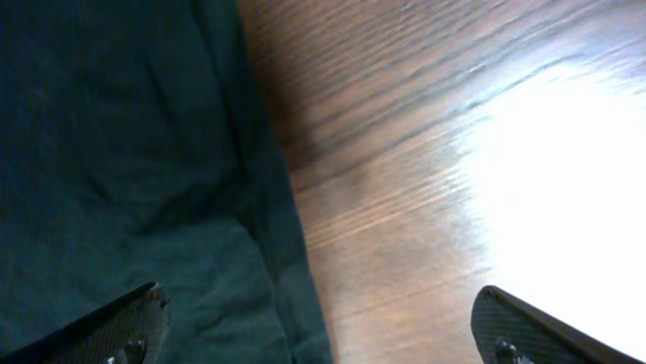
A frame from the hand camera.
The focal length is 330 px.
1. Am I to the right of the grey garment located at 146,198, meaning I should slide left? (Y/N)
Y
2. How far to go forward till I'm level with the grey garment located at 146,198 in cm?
4.7 centimetres
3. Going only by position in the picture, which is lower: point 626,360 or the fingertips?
point 626,360
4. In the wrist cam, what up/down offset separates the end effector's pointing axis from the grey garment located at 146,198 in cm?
up 0.9 centimetres
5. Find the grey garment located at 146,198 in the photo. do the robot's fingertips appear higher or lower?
lower
